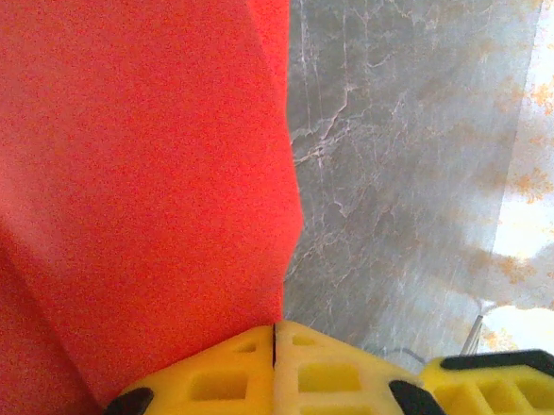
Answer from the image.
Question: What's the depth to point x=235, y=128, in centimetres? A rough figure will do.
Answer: 7

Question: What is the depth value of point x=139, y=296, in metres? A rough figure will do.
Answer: 0.06

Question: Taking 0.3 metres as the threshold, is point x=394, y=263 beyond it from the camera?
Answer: no

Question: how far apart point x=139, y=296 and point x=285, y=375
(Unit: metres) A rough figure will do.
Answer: 0.03

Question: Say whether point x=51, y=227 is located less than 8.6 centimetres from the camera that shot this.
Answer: yes

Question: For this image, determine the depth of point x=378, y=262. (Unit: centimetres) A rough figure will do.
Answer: 16

